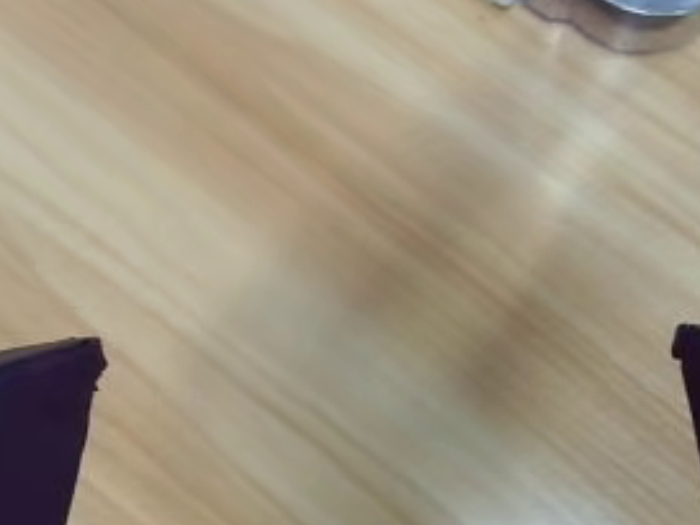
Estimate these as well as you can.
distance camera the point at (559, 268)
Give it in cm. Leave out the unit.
28.9

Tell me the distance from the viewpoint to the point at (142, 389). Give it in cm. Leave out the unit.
29.2

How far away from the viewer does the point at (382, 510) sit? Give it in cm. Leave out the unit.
27.0

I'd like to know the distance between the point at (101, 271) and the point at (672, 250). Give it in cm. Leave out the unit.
22.0

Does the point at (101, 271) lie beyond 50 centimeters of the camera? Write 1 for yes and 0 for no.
0

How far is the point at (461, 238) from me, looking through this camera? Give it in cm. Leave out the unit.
29.7

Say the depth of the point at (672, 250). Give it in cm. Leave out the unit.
28.7

